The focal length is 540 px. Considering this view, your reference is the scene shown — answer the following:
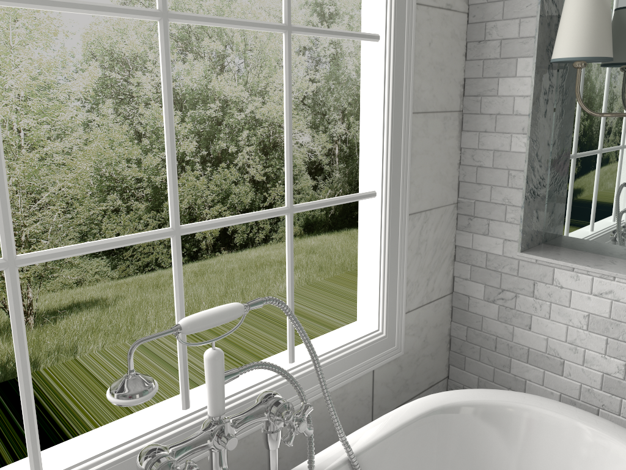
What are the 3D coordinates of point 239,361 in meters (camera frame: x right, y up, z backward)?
(-0.86, -1.76, -6.36)

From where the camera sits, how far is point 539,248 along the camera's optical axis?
6.85 ft

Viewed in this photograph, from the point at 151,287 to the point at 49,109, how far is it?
250cm

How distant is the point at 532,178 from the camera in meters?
2.00

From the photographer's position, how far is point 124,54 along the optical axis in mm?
6295

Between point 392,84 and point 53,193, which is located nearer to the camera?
point 392,84

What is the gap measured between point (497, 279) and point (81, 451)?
155 cm

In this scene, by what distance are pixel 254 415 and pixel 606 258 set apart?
138 centimetres

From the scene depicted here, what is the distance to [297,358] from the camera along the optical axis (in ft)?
5.78

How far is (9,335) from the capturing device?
5.91 metres

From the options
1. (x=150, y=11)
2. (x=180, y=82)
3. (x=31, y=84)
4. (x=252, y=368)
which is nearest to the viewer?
(x=150, y=11)

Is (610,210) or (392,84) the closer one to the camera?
(392,84)

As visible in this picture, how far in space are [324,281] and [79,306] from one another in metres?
4.01

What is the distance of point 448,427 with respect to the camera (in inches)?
69.0

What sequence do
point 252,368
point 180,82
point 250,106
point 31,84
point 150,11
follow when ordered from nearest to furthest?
point 150,11 → point 252,368 → point 31,84 → point 180,82 → point 250,106

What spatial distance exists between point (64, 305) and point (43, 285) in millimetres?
359

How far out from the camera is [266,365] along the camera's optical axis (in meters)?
1.39

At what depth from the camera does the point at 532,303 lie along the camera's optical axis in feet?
6.65

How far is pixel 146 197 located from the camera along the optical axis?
6.76 meters

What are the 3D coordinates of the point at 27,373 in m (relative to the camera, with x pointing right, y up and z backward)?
(-0.62, -0.35, -1.17)

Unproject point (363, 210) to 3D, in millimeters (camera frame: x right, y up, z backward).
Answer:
(181, 5, -1943)

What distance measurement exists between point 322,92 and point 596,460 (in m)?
7.43

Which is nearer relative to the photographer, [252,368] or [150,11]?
[150,11]
